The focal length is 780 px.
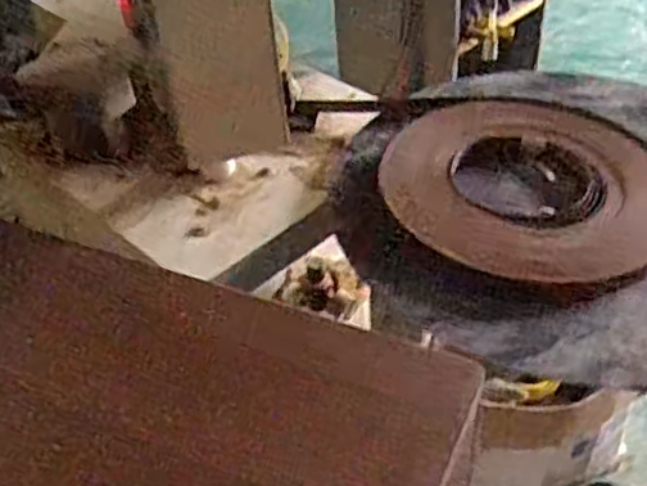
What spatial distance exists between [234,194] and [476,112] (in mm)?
357

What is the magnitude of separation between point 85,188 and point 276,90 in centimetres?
39.3

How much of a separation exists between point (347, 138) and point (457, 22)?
19.00 inches

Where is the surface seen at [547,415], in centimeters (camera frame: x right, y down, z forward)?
(40.0, 30.8, 140.7)

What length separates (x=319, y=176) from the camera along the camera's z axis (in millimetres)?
1036

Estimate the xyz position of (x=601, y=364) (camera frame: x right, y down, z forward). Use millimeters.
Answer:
(272, 119, 773)

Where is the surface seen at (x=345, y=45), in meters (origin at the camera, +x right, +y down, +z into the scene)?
(0.045, -0.396, 1.571)

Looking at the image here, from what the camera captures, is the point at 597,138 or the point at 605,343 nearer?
the point at 605,343

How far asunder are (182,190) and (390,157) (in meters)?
0.27

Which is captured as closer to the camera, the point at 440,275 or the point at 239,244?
the point at 440,275

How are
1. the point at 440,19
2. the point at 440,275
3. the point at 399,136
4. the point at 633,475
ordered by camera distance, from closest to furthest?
the point at 440,275
the point at 399,136
the point at 440,19
the point at 633,475

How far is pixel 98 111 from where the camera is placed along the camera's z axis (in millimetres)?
1125

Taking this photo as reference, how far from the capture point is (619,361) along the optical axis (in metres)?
0.78

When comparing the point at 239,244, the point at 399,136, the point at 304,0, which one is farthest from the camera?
the point at 304,0

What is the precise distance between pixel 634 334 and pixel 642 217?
166mm

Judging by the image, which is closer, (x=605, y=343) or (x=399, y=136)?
(x=605, y=343)

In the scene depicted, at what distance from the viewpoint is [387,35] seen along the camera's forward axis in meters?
1.48

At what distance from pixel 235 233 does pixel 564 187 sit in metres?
0.40

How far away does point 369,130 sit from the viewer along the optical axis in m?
1.08

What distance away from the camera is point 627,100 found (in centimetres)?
112.7

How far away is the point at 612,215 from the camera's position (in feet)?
2.98

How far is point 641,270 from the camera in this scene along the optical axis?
2.771ft

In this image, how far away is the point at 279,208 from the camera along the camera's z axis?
0.99m
